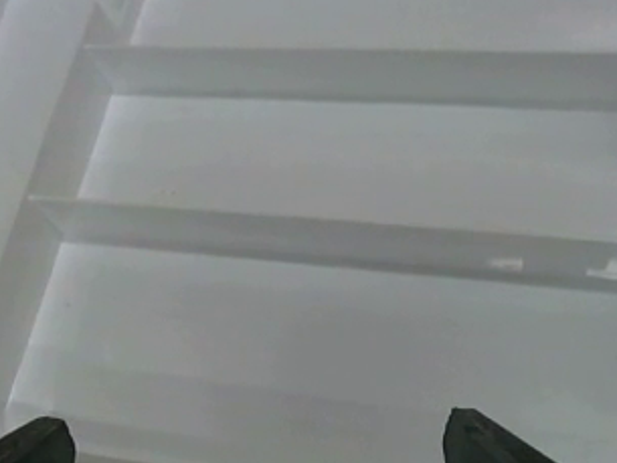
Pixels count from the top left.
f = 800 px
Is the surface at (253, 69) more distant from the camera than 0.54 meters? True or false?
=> false
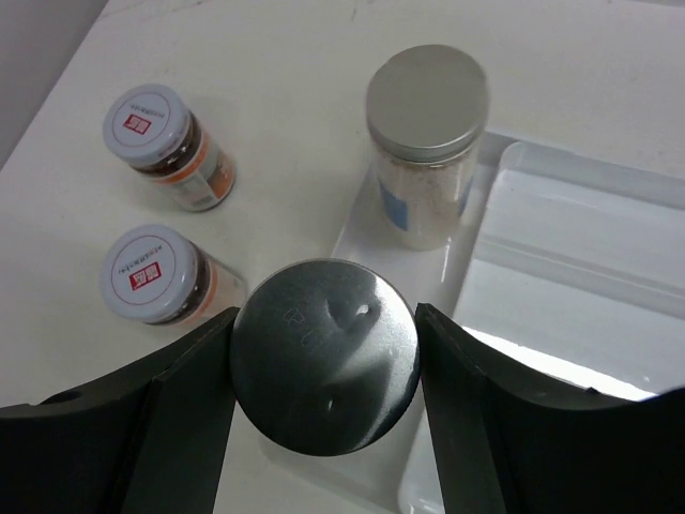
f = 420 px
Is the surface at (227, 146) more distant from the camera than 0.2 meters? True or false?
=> true
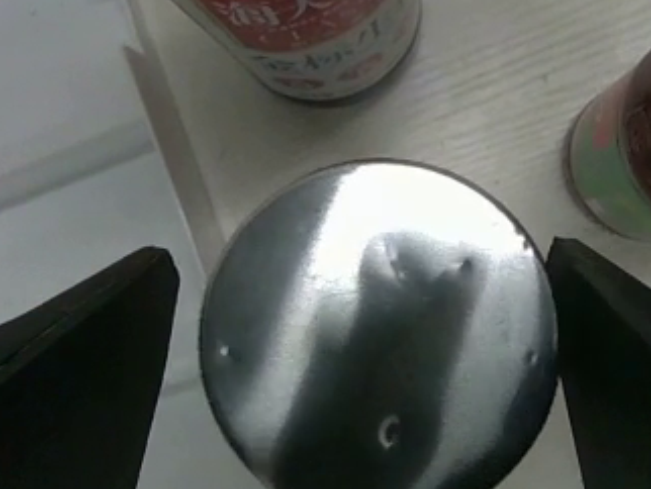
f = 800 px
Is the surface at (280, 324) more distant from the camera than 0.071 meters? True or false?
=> true
